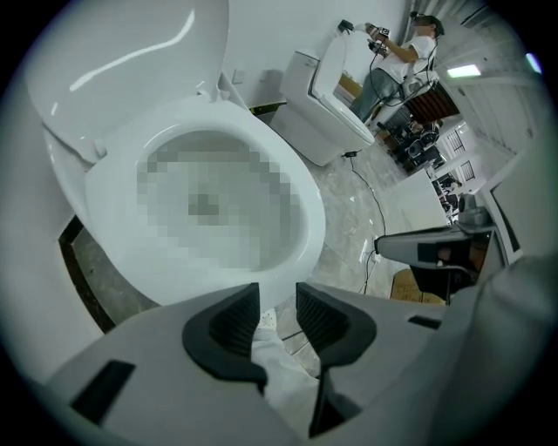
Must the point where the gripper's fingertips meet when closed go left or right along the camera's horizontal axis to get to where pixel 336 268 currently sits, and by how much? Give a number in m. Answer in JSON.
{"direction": "right", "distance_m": 0.347}

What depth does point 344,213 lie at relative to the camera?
3.001ft

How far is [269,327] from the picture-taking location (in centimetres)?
44.8

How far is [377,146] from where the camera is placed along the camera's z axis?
2.275m

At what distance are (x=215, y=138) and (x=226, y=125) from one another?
0.122 feet

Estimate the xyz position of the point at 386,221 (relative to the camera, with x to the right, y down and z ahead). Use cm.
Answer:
(119.3, 1.3, 120.6)

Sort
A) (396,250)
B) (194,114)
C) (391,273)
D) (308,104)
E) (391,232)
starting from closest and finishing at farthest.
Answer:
(396,250) → (194,114) → (308,104) → (391,273) → (391,232)

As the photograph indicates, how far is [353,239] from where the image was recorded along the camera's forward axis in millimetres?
863

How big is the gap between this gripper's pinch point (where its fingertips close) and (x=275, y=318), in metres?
0.527

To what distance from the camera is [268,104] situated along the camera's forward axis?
912 millimetres

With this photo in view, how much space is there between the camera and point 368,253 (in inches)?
35.02

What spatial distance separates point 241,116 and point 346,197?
0.990 metres

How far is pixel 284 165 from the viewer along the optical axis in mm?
243

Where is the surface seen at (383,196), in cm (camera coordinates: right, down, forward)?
(132.4, -30.4, 138.7)

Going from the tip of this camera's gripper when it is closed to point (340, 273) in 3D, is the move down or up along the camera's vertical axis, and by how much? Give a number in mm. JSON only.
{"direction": "down", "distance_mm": 272}

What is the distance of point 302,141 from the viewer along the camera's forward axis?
88.8cm

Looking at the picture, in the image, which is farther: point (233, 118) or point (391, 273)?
point (391, 273)

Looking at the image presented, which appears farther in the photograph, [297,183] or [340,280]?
[340,280]

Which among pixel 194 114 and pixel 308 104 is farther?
pixel 308 104

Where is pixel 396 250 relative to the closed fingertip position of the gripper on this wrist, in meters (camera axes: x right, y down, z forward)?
(0.120, -0.021, 0.003)

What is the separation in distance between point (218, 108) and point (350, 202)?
1.071 m

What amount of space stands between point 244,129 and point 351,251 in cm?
91.1

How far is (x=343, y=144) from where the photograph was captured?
0.726m

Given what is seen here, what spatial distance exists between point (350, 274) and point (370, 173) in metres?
1.368

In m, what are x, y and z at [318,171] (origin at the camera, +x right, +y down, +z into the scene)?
(0.317, -0.384, 0.963)

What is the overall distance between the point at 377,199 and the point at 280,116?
1293mm

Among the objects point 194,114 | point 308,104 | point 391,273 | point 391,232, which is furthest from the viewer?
point 391,232
